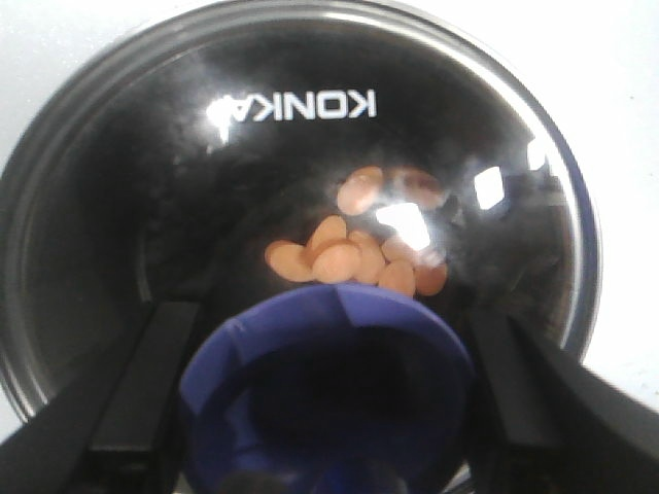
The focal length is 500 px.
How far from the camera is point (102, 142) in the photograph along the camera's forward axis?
15.3 centimetres

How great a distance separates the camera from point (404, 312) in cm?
9.0

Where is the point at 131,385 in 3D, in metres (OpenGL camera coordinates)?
(-0.033, -0.027, -0.084)

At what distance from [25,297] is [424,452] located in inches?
4.60

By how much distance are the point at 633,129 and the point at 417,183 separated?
11.4 cm

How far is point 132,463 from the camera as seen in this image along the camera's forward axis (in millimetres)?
75

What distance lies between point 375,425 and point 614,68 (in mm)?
224

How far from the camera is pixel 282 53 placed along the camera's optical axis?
158mm

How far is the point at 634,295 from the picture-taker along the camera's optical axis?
0.845 feet

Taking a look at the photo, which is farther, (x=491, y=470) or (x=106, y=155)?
(x=106, y=155)

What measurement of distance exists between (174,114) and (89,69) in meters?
0.029

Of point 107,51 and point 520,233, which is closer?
point 107,51

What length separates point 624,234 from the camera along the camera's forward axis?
9.97 inches

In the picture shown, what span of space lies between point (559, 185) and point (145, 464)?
5.20 inches

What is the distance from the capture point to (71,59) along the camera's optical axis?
0.724 ft

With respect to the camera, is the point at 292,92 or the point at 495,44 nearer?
the point at 292,92

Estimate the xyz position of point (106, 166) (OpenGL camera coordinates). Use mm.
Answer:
(-70, 18, -159)

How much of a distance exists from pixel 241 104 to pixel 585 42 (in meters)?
0.169

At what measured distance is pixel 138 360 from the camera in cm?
9.0

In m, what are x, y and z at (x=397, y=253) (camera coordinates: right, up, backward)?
(0.031, -0.013, -0.230)

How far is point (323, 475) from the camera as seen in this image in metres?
0.086

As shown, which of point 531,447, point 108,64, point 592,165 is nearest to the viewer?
point 531,447

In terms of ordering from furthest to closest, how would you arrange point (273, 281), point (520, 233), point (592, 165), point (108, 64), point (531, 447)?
1. point (592, 165)
2. point (273, 281)
3. point (520, 233)
4. point (108, 64)
5. point (531, 447)
